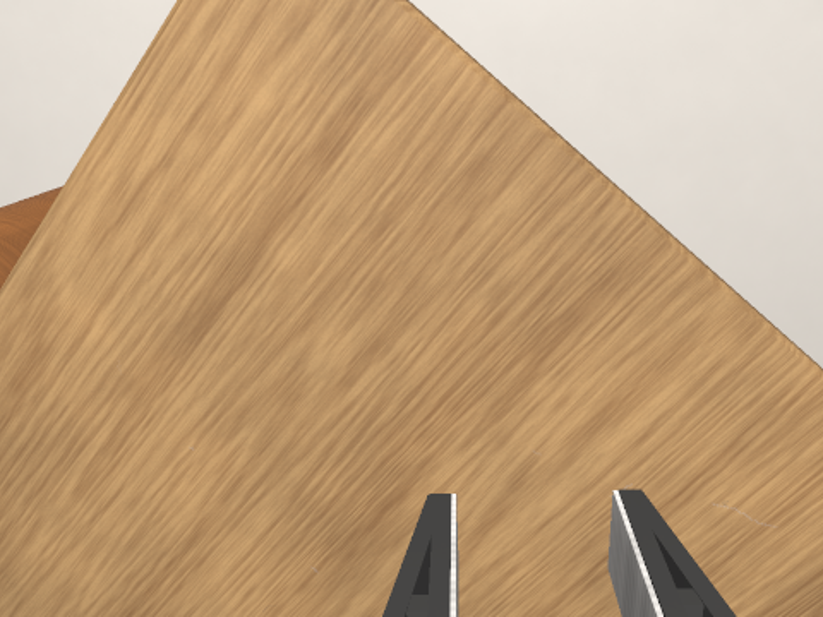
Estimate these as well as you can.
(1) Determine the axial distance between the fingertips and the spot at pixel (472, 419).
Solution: 98 mm
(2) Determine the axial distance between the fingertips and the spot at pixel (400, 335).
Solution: 98 mm
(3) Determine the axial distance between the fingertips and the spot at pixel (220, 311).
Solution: 100 mm
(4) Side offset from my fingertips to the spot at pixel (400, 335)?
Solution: left by 30 mm
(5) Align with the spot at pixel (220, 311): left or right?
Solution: left
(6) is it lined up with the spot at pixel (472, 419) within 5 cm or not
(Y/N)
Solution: Y
